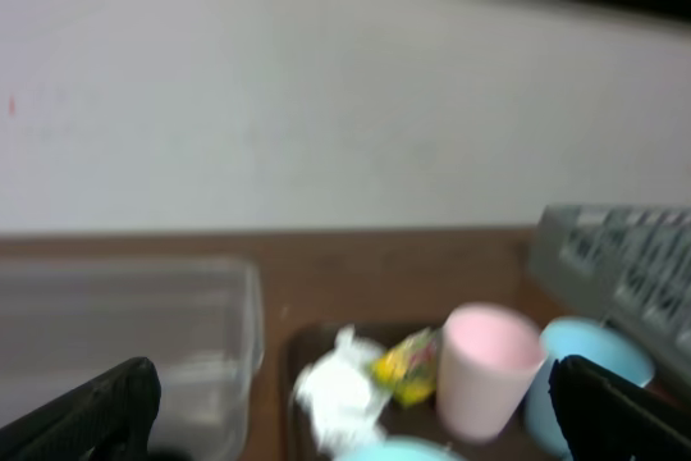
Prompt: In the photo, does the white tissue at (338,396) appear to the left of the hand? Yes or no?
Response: Yes

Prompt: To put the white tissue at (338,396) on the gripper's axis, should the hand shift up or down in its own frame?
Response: Down

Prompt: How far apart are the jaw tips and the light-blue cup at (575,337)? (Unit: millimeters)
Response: 320 millimeters

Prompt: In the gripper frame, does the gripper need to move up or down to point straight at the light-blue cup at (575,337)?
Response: Down

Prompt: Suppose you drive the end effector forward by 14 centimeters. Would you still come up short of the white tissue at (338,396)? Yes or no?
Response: Yes

